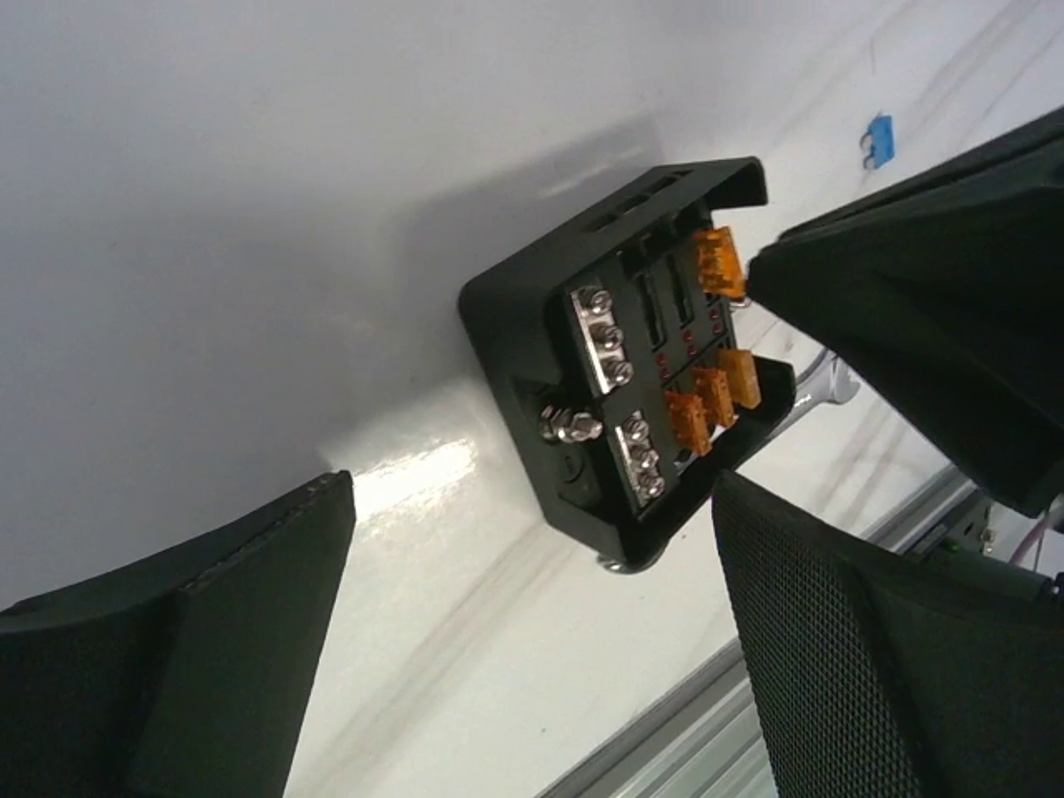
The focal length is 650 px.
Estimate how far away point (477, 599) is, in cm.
18.8
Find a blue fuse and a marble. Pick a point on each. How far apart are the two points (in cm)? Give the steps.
Blue fuse: pixel (876, 142), depth: about 27.5 cm
Marble: pixel (256, 192), depth: about 12.8 cm
Difference in the image plane: about 21.3 cm
Depth difference = 27.5 - 12.8 = 14.7 cm
Total distance = sqrt(difference in the image plane^2 + depth difference^2) = sqrt(21.3^2 + 14.7^2) = 25.9 cm
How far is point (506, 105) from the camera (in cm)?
16.0
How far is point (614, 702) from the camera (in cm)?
24.3
